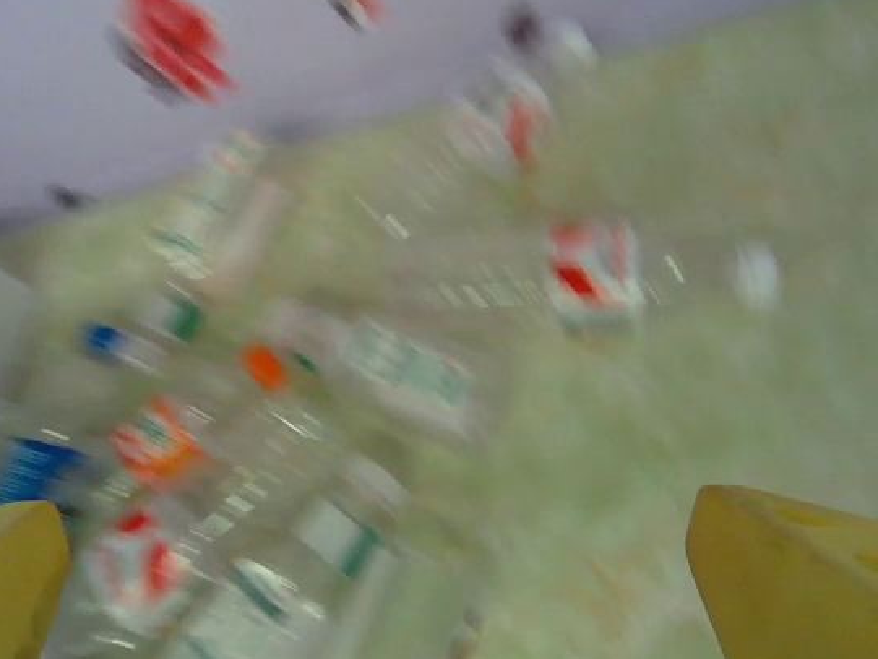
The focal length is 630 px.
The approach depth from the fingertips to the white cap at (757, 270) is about 25.0 cm.
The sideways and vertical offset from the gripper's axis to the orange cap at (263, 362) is 6.9 cm to the left and 15.8 cm down.
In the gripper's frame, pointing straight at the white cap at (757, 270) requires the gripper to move down.
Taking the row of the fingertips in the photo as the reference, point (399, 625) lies below it.
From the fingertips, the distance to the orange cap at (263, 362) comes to 34.0 cm.
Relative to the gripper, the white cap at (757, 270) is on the right.
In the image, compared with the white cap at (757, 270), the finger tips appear lower.
